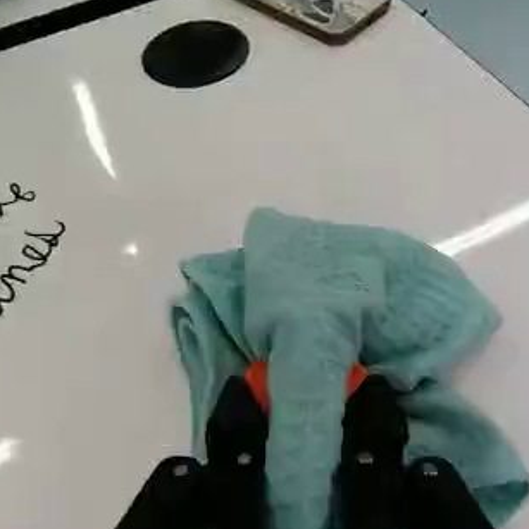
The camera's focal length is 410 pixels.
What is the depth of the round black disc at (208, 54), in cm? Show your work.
Real size: about 8.7 cm
Edge pixels: (143, 54), (247, 54)
Apparent size = 247 - 143 = 104 px
Depth = focal length * real size / apparent size = 410 * 8.7 / 104 = 34.3 cm
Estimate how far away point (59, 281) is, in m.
0.244
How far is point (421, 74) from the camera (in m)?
0.317
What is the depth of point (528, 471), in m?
0.187
